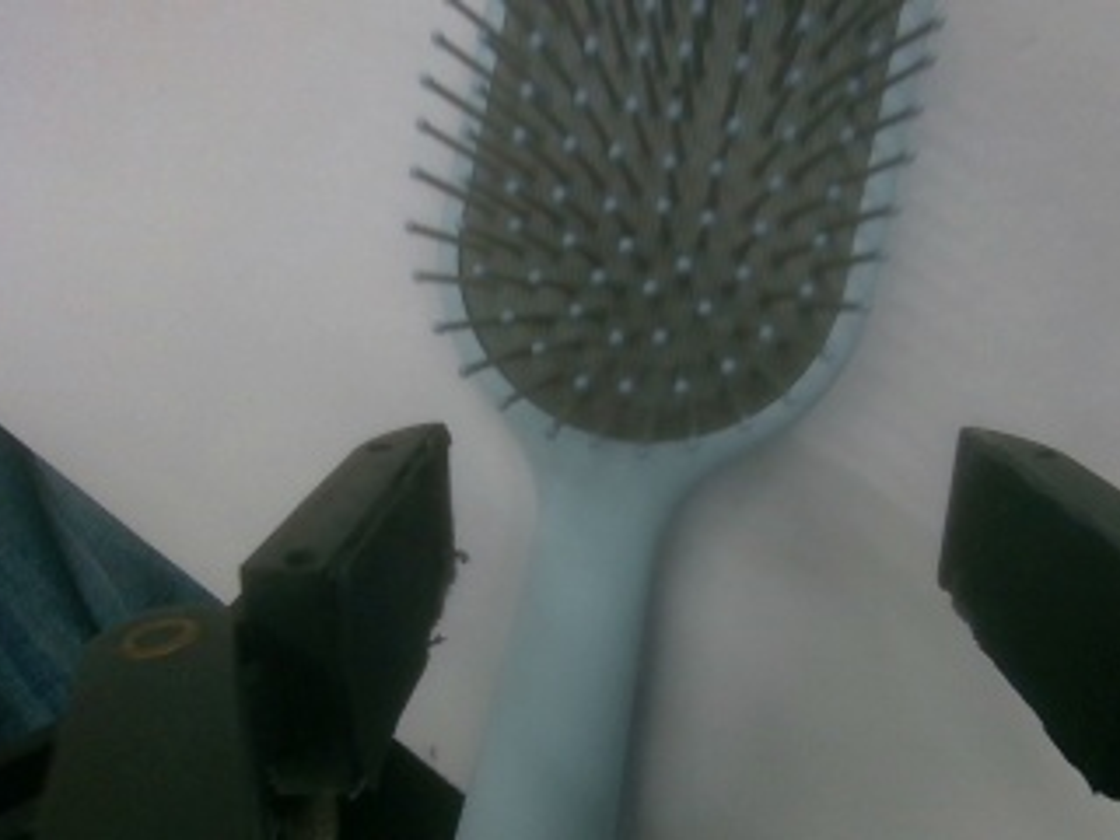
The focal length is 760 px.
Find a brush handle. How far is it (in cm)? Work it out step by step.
Pixel: (551, 764)
Edge pixels: (507, 648), (634, 673)
Size in the image = sqrt((634 - 507)^2 + (673 - 648)^2) = 129 px
Physical size ≈ 2.3 cm
Distance = focal length * physical size / size in the image = 760 * 2.3 / 129 = 13.6 cm
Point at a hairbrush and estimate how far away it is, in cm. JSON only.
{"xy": [677, 148], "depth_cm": 12.0}
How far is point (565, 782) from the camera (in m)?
0.130
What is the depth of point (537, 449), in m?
0.134
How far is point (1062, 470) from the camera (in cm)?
8.4
